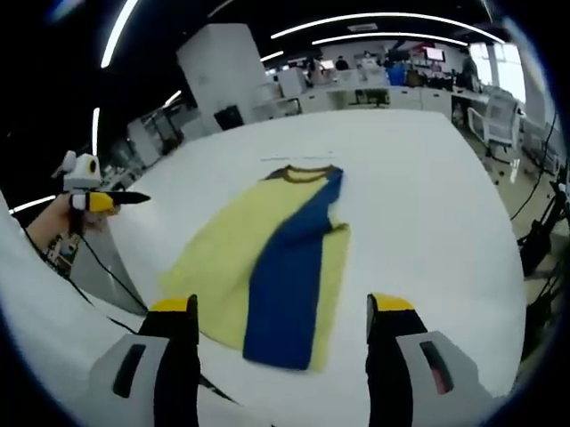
The distance between the lens and the blue sleeve at [293, 267] is 11 in.
Of the pair the garment at [240, 258] and the spot at pixel [226, 320], the one farther out is the garment at [240, 258].
The camera's distance to the spot at pixel [405, 87] comes out to 54 in.
The real-world distance between the blue sleeve at [293, 267] and the garment at [240, 258] is approximately 4 in.
The range from the camera to the table at [427, 196] is 11 in.
